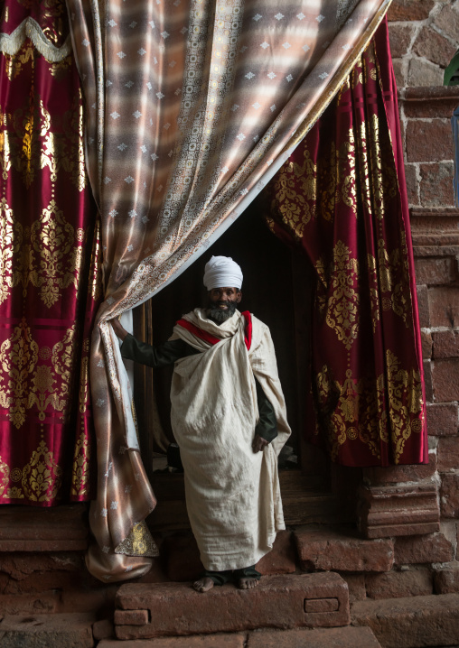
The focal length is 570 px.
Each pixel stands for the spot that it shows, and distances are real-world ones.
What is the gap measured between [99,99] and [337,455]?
2138 millimetres

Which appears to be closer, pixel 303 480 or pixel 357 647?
pixel 357 647

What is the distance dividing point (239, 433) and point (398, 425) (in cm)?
77

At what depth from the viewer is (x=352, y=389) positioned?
281cm

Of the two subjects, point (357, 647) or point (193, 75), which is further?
point (193, 75)

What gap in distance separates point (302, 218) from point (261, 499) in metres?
1.41

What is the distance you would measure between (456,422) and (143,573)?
1.71 metres

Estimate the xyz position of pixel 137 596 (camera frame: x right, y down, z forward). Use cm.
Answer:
(-41, 122, 256)

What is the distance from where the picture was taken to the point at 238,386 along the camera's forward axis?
2.66 m

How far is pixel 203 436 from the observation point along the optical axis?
2605mm

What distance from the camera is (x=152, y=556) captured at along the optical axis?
9.00 feet

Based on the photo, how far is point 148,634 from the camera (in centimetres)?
252

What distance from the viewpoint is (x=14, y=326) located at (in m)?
2.82

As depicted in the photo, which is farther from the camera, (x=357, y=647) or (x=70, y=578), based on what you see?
(x=70, y=578)

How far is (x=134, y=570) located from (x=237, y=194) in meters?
1.85

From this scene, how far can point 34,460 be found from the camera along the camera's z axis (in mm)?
2721

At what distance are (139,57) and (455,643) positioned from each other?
3219 mm

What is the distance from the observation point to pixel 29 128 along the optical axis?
293 cm

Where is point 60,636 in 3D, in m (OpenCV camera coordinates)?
(-0.75, 1.40, 2.55)

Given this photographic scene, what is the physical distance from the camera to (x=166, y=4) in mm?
3062

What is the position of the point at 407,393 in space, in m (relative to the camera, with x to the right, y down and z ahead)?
(0.85, 0.33, 2.74)
